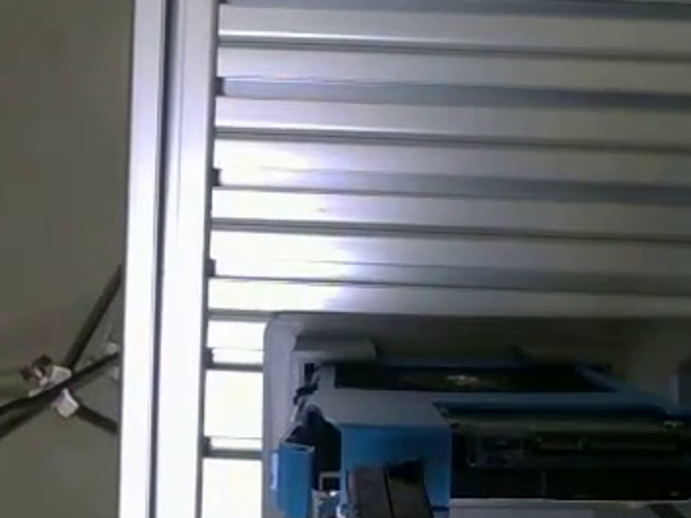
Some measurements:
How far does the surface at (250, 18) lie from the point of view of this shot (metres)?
0.34 m
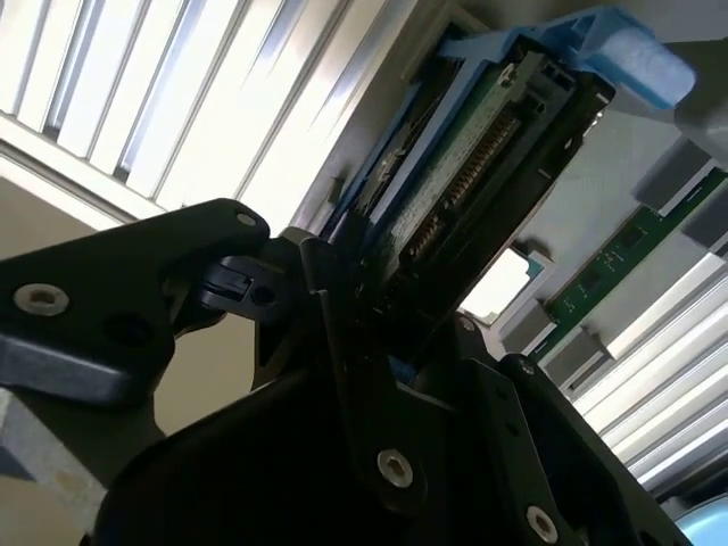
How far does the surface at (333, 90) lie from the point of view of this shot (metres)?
0.23 m
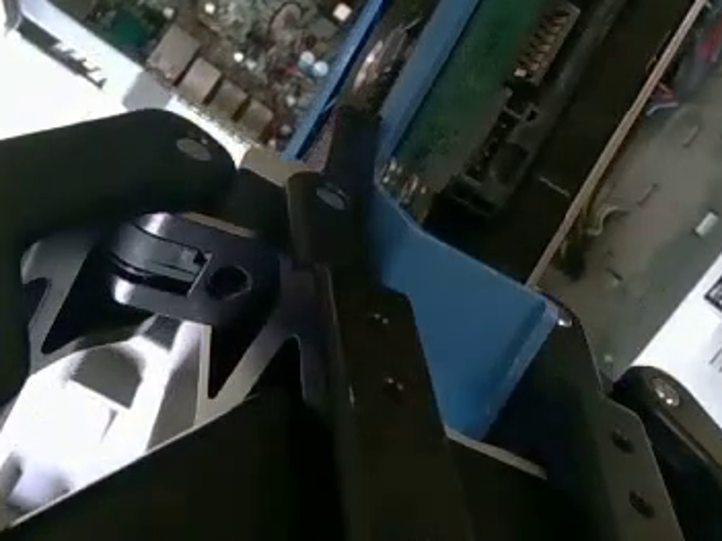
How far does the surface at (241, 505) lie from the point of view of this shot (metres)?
0.08 m
